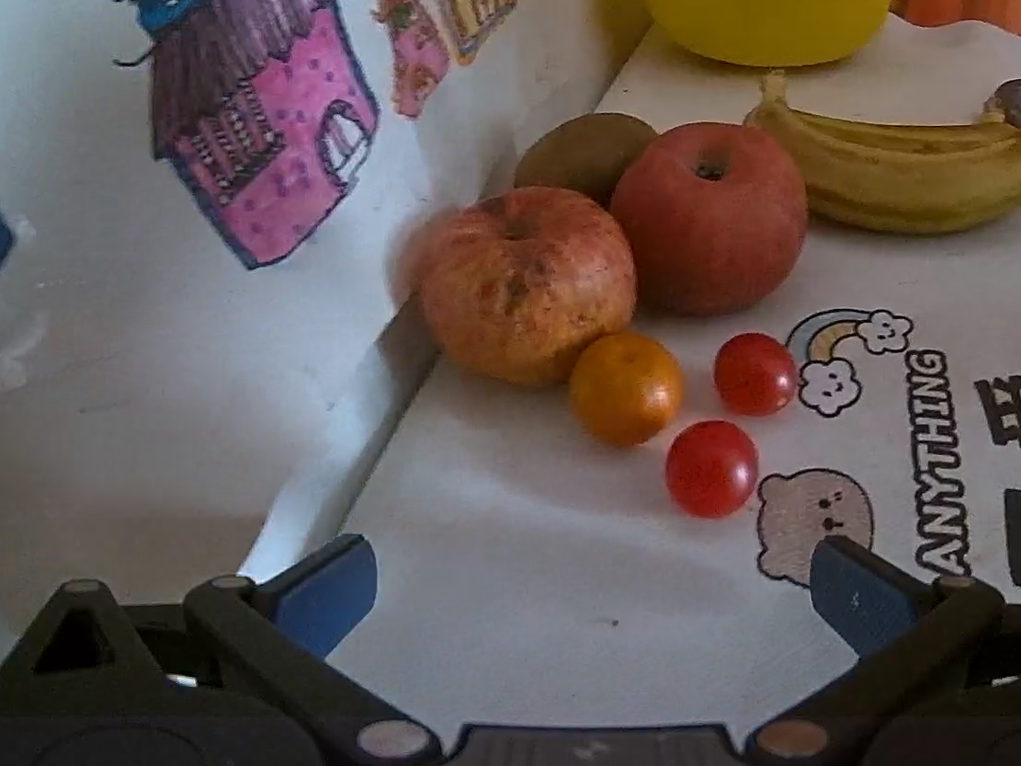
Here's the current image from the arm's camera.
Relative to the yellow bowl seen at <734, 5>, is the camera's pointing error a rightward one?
no
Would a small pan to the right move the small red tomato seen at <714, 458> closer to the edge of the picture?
no
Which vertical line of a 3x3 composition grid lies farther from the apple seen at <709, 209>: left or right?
left
